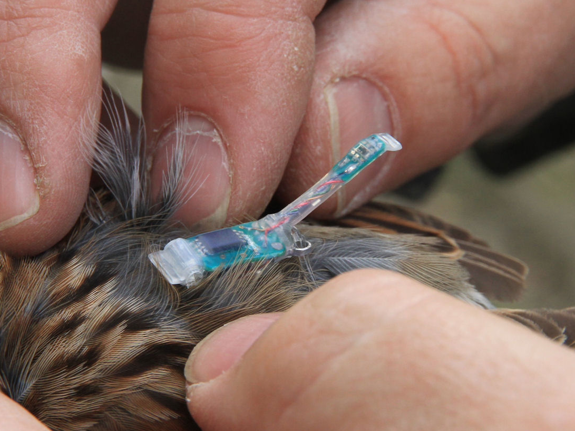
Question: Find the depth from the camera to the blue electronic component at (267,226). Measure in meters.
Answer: 0.118 m

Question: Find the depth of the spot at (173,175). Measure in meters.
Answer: 0.125 m

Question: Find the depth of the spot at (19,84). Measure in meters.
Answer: 0.118 m

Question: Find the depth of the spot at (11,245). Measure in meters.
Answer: 0.118 m

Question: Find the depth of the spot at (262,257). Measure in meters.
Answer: 0.117 m

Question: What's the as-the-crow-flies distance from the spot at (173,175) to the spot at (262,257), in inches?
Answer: 0.6 in

